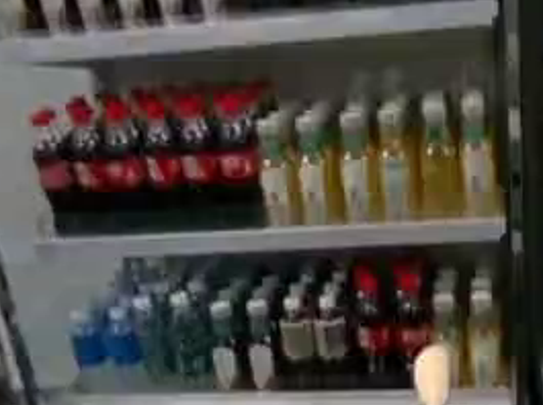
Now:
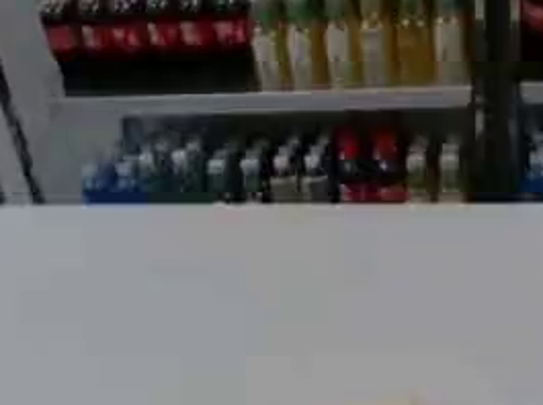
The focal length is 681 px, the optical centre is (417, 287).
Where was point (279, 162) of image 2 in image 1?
[290, 303]
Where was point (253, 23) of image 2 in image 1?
[261, 155]
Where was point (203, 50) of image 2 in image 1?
[207, 184]
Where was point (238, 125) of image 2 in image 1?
[245, 261]
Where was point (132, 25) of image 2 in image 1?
[130, 160]
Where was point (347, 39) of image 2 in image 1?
[365, 170]
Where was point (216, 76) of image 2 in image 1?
[220, 212]
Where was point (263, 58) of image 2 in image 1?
[273, 192]
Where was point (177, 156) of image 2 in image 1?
[177, 298]
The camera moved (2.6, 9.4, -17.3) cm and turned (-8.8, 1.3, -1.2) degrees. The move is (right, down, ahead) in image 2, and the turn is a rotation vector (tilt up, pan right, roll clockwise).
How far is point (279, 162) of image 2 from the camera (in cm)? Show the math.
In image 1: (290, 303)
Lens distortion: small
Corrected for the turn = (290, 303) rotated by (8.8, -1.3, 1.2) degrees = (274, 195)
Parallax in y = 195 - 162 = 33 px
Pixels from centre = 195 - 287 = -92 px
Depth = (focal length * move down - pixels from centre * move ahead) / parallax = (681 * 9.4 - (-92) * (-17.3)) / 33 = (6401.4 - 1591.6) / 33 = 4809.8 / 33 = 145.8 cm
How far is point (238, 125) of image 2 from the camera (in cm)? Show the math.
In image 1: (245, 261)
Lens distortion: small
Corrected for the turn = (245, 261) rotated by (8.8, -1.3, 1.2) degrees = (227, 150)
Parallax in y = 150 - 125 = 25 px
Pixels from centre = 150 - 287 = -137 px
Depth = (focal length * move down - pixels from centre * move ahead) / parallax = (681 * 9.4 - (-137) * (-17.3)) / 25 = (6401.4 - 2370.1) / 25 = 4031.3 / 25 = 161.3 cm
